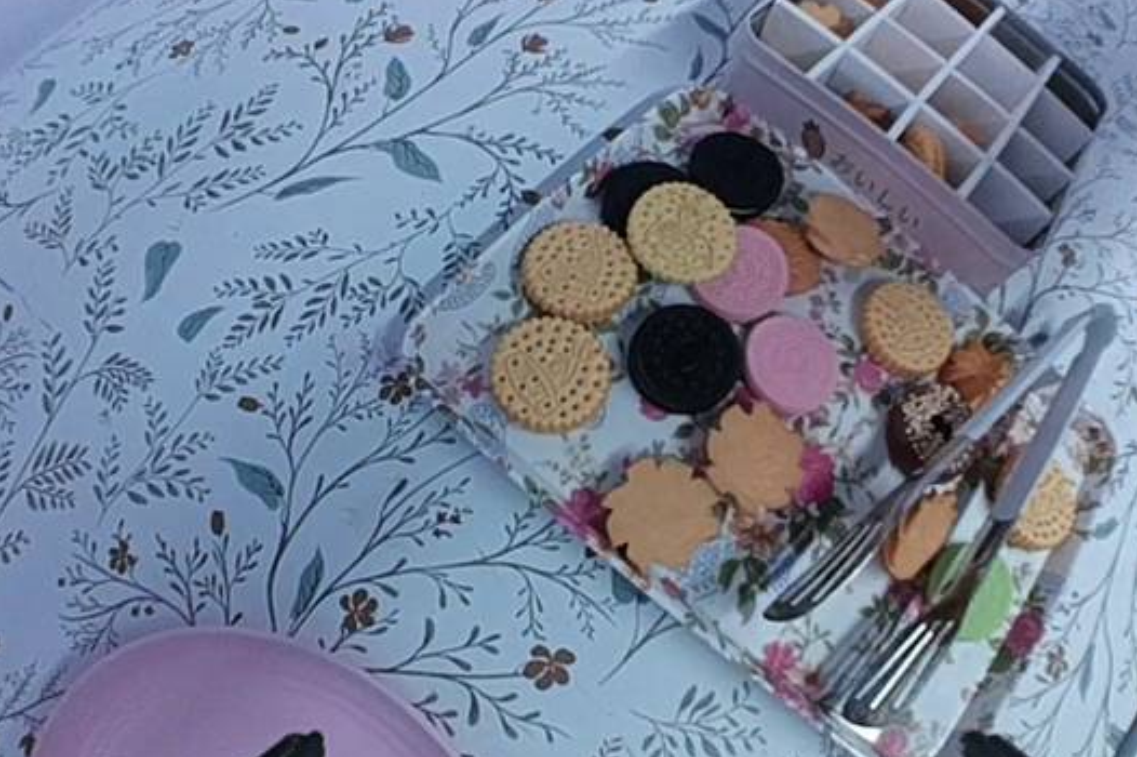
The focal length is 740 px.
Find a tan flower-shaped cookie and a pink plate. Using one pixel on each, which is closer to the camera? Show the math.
Tan flower-shaped cookie: at (662, 518), depth ≈ 27.5 cm
Pink plate: at (163, 719), depth ≈ 22.1 cm
Depths: 22.1 < 27.5
Answer: pink plate
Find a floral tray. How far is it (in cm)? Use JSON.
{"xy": [571, 470], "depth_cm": 28.8}
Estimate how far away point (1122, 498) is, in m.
0.337
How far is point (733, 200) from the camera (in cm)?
32.7
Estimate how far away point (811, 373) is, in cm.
31.1
